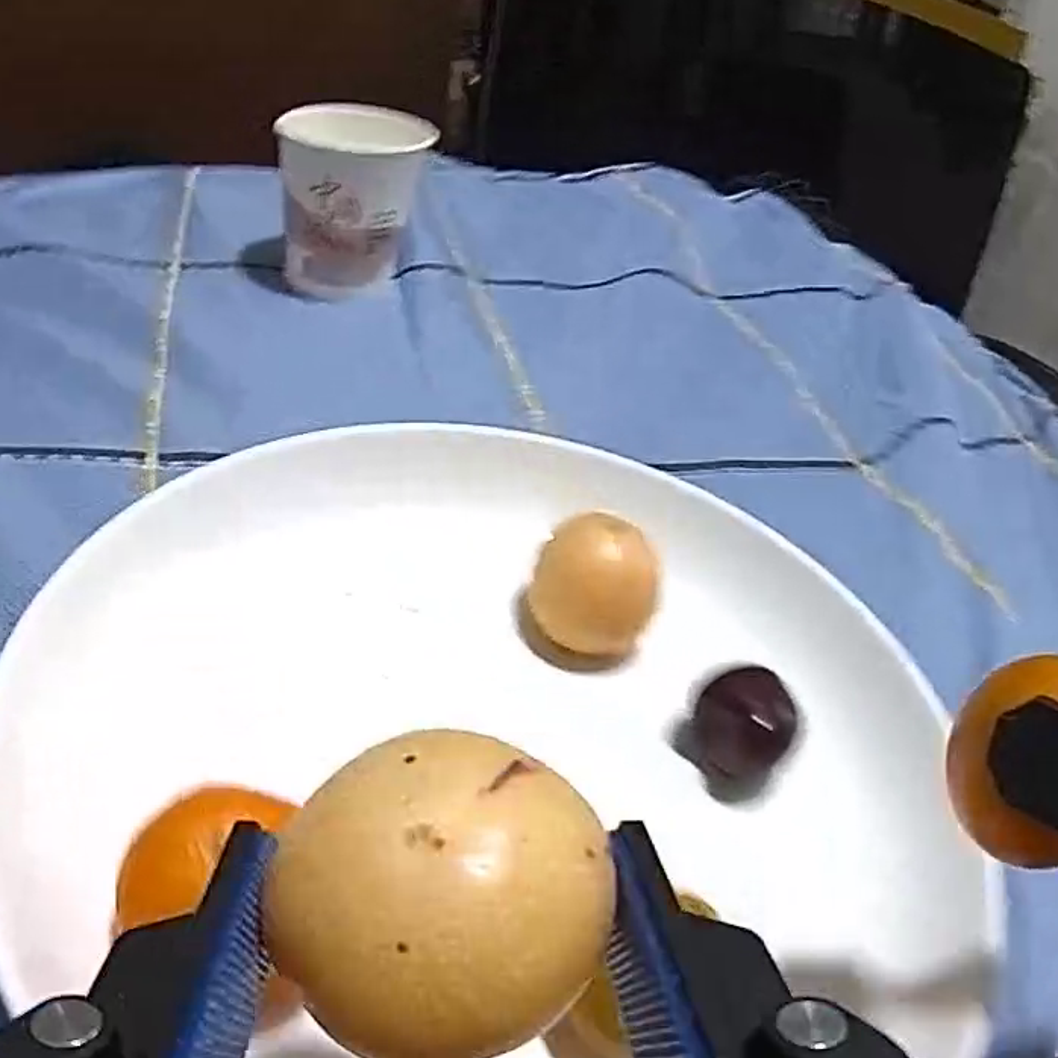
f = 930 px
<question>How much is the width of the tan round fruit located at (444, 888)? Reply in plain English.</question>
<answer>To fit around the tan round fruit located at (444, 888), the fingers should spread 39 mm.</answer>
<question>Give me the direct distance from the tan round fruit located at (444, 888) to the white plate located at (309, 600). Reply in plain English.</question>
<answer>Measured point to point, the tan round fruit located at (444, 888) and the white plate located at (309, 600) are 182 mm apart.</answer>
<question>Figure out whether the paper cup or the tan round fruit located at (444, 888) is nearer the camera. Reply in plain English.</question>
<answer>Of the tan round fruit located at (444, 888) and the paper cup, nearest the camera position is the tan round fruit.</answer>
